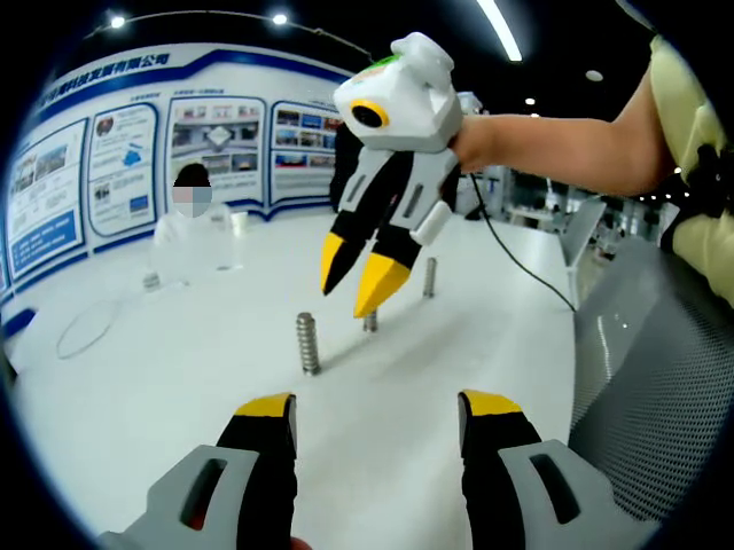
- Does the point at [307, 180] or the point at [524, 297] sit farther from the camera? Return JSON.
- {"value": "point at [307, 180]"}
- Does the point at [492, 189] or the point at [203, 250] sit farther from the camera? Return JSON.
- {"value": "point at [492, 189]"}
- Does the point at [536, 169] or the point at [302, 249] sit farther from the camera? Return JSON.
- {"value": "point at [302, 249]"}
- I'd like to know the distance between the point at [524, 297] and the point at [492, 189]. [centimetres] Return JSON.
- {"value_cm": 269}
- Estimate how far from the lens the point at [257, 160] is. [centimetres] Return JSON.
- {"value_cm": 189}
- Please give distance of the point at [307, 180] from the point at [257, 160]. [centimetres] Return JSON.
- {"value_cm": 62}
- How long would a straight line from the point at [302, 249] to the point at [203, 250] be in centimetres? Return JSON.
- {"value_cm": 33}
